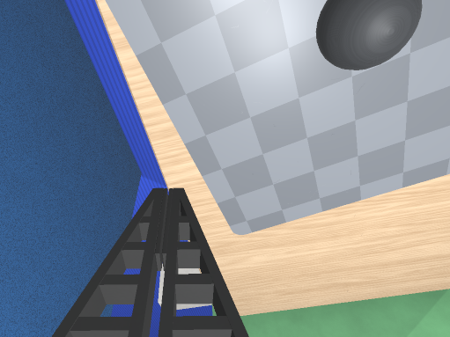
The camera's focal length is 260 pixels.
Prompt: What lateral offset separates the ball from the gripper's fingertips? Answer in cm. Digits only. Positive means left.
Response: -12.5

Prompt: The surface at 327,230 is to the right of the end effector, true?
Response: yes

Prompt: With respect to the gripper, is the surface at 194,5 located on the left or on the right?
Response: right

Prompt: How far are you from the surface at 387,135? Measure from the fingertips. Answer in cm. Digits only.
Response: 30.1

